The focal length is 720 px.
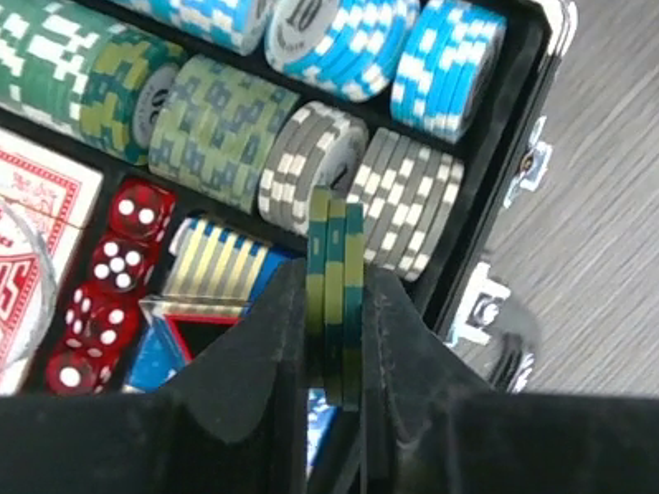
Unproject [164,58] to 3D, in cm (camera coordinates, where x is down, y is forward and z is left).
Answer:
(-5.7, 21.1, 5.0)

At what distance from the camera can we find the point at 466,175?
7.99 inches

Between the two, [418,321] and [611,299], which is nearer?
[418,321]

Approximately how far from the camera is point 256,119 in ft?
0.667

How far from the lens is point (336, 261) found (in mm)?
127

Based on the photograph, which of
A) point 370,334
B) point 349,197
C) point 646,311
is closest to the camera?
point 370,334

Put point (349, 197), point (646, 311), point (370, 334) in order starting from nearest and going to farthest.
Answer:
point (370, 334) < point (349, 197) < point (646, 311)

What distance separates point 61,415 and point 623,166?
9.28 inches

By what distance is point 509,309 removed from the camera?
0.244 m

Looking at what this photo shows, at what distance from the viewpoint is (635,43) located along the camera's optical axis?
23.4 cm

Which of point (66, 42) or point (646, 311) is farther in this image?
point (646, 311)

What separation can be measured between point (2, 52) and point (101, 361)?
0.328ft

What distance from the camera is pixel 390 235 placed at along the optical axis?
0.663ft

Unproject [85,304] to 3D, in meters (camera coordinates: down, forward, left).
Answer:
(0.018, 0.232, 0.078)

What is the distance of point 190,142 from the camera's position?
0.672 ft

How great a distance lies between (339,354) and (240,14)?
117 millimetres

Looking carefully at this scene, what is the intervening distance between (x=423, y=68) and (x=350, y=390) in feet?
0.338

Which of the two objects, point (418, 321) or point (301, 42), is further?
point (301, 42)

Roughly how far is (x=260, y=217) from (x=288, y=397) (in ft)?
0.457

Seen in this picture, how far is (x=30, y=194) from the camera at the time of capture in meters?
0.231

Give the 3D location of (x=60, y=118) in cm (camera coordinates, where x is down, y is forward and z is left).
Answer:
(-3.8, 21.1, 8.0)

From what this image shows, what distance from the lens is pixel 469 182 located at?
202mm

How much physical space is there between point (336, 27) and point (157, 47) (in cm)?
5.4
